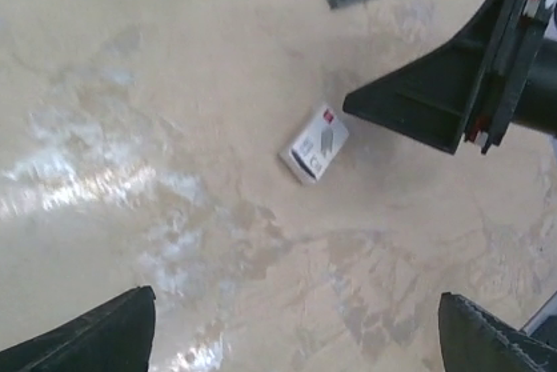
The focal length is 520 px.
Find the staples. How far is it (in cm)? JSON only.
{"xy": [315, 146], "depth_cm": 36.4}
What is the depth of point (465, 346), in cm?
12.3
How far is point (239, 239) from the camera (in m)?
0.329
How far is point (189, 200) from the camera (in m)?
0.310
